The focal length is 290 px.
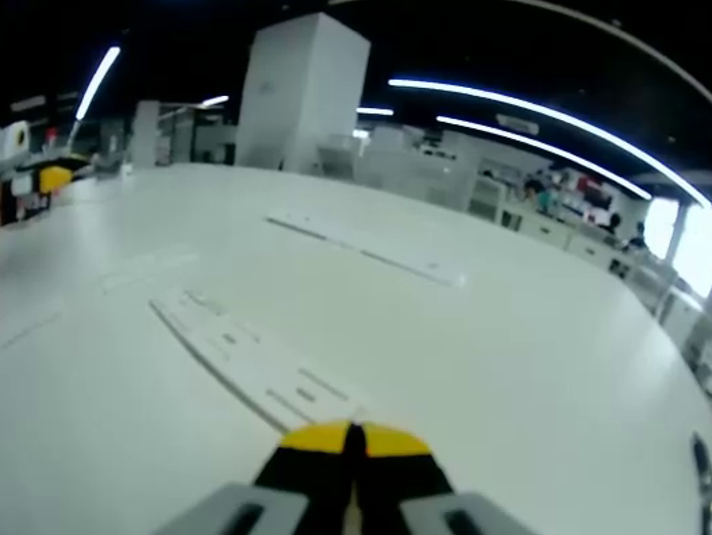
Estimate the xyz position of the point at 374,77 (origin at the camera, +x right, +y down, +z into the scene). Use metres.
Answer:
(0.377, -3.675, 4.584)

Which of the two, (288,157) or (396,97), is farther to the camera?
(396,97)

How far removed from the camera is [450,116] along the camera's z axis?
15.341 feet

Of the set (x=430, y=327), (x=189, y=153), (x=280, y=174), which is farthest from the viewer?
(x=189, y=153)

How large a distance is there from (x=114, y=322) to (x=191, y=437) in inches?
4.45

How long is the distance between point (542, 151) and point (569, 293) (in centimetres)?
529.2

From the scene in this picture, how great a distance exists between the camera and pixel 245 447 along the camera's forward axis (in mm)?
93

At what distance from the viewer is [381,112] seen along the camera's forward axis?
5231 millimetres

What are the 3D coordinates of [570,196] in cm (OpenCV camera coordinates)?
(381.2, -134.0, 388.6)

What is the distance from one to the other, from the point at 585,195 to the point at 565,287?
5.20 meters

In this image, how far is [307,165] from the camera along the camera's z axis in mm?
3081

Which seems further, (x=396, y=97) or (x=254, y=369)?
(x=396, y=97)

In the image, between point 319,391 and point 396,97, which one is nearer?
point 319,391

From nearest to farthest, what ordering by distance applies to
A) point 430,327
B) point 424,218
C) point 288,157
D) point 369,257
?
point 430,327 < point 369,257 < point 424,218 < point 288,157

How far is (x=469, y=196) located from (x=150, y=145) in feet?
18.46

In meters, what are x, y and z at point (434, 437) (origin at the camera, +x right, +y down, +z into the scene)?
(0.038, 0.080, 0.114)

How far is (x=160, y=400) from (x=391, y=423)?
0.373ft

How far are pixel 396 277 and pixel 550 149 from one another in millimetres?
5429

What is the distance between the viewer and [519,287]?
325 mm

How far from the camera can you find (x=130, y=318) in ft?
0.48

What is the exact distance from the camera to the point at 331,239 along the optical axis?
36.5cm

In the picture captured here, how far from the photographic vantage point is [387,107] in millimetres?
5131

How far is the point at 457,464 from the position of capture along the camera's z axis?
0.10m
